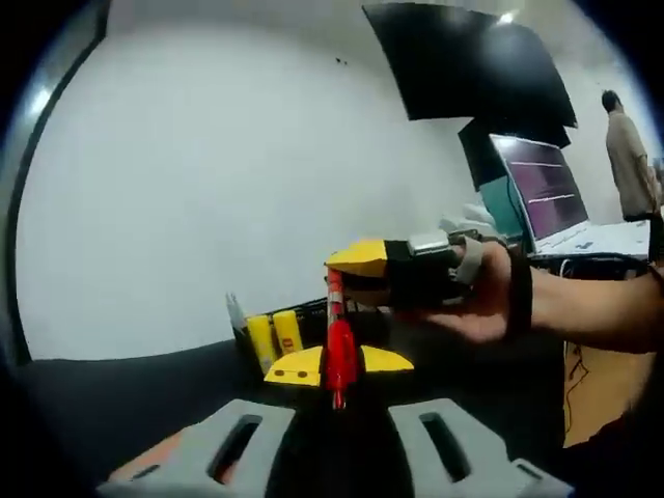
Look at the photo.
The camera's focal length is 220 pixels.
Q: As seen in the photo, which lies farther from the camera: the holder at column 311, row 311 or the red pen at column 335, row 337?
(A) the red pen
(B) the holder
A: (B)
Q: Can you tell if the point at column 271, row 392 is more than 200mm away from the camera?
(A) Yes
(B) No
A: (B)
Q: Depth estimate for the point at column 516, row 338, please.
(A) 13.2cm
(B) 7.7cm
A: (A)
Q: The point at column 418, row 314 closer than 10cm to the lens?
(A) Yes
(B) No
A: (B)
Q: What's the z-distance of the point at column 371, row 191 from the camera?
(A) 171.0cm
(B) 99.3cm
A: (B)
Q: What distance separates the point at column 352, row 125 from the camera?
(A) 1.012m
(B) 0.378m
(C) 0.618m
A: (A)
